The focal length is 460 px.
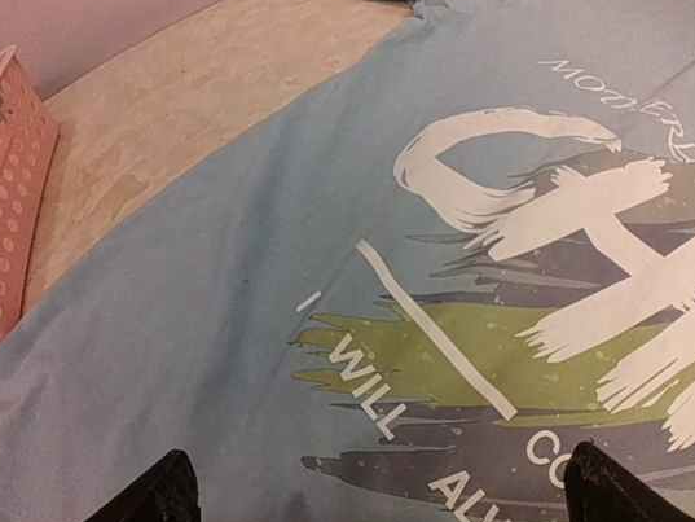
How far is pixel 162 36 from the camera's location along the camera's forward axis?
0.343 meters

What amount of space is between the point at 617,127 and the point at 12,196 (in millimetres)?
345

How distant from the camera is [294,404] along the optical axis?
0.162 m

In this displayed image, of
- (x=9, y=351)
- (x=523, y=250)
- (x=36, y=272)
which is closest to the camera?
(x=523, y=250)

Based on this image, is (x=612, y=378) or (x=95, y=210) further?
(x=95, y=210)

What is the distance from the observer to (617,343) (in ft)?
0.476

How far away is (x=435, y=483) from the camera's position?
0.451ft

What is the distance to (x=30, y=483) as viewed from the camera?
0.164 meters

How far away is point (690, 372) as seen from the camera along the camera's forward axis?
132 millimetres

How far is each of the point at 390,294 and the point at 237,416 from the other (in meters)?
0.075

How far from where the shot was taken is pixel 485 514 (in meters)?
0.129

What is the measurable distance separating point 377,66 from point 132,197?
160 millimetres

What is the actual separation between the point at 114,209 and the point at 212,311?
10.8 cm

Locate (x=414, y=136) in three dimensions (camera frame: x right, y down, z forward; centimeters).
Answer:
(3.2, -6.0, 21.3)

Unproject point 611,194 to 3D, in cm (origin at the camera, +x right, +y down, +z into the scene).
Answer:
(11.5, -2.8, 17.5)

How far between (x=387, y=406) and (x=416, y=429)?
0.013 m

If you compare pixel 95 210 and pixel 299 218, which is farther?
pixel 95 210

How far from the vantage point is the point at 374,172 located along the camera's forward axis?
207mm

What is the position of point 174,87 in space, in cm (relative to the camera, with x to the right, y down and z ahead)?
(-12.3, -12.1, 29.1)

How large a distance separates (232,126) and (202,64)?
3.41 inches

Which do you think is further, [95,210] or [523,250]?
[95,210]

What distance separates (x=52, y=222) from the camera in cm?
25.2

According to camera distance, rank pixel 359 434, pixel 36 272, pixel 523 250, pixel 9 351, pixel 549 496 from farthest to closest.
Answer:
pixel 36 272 > pixel 9 351 > pixel 523 250 > pixel 359 434 > pixel 549 496
